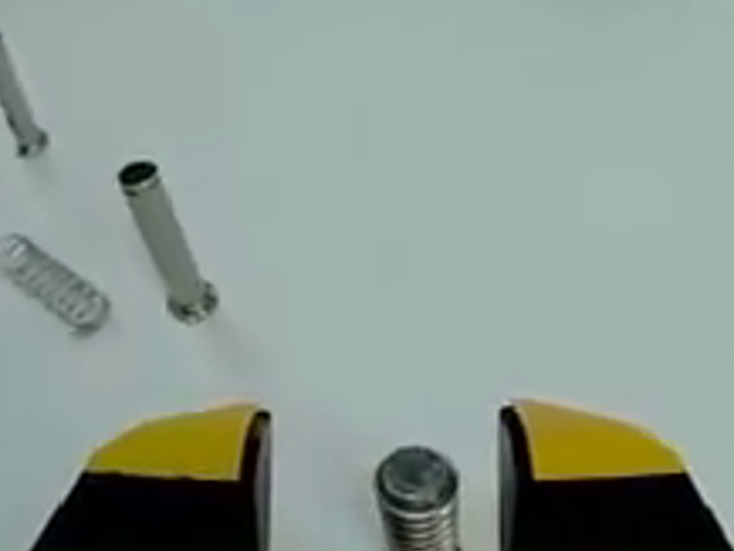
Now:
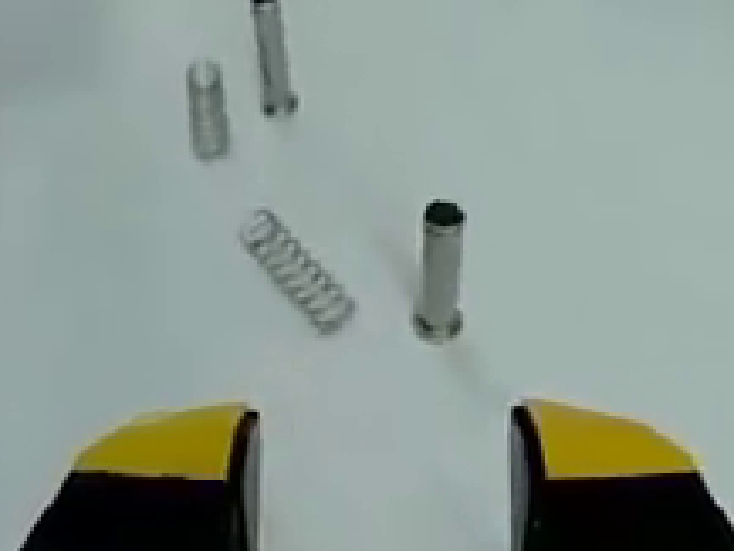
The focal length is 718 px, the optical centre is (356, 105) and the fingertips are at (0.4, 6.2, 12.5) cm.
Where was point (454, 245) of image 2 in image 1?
[164, 207]
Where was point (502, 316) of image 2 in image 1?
[255, 282]
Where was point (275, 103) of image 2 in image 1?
[27, 143]
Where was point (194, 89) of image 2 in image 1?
out of view
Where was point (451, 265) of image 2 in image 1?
[172, 232]
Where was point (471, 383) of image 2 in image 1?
[232, 352]
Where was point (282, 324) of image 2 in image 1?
[47, 335]
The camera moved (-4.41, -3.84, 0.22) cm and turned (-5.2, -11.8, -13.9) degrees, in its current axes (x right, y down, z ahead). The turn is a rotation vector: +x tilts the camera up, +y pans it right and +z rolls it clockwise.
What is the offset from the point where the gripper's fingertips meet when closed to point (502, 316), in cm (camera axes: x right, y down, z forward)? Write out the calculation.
Same point in image 1: (255, 282)
Lens distortion: too large to triangulate
Depth ~ 23.3 cm
Right of the camera ~ 4.9 cm
Down from the camera ~ 7.2 cm
Offset = (right, down, depth) - fingertips = (4.9, 7.2, 23.3) - (0.4, 6.2, 12.5) = (4.5, 1.0, 10.8) cm
Between the fingers? no
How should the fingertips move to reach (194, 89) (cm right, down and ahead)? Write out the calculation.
Same point in image 1: out of view, so can't triangulate
Depth ~ 31.9 cm
Right of the camera = (x - centre x) * depth / focal length = (194 - 356) * 31.9 / 718 = -7.2 cm
Down from the camera = (y - centre y) * depth / focal length = (89 - 105) * 31.9 / 718 = -0.7 cm
Offset = (right, down, depth) - fingertips = (-7.2, -0.7, 31.9) - (0.4, 6.2, 12.5) = (-7.6, -6.9, 19.4) cm
Between the fingers? no
